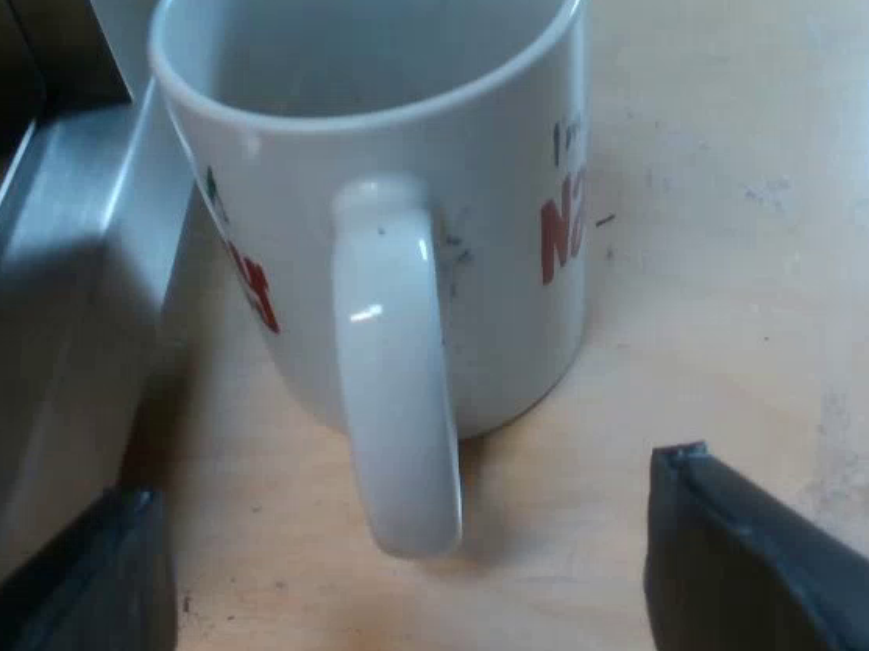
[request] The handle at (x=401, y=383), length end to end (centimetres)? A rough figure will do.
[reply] 7 centimetres.
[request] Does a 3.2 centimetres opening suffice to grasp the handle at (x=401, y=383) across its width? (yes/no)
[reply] Yes.
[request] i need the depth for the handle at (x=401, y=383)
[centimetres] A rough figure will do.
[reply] 15 centimetres.
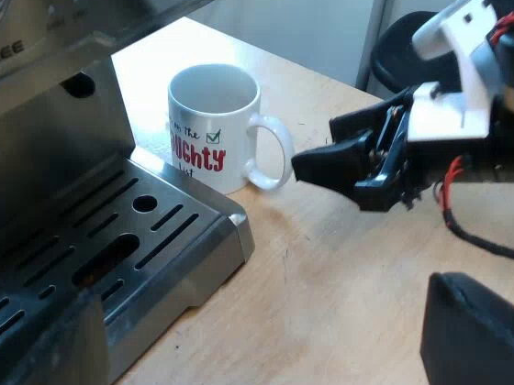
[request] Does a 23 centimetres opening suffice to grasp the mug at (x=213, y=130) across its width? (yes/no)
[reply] Yes.
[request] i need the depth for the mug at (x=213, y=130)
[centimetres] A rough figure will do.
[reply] 46 centimetres.
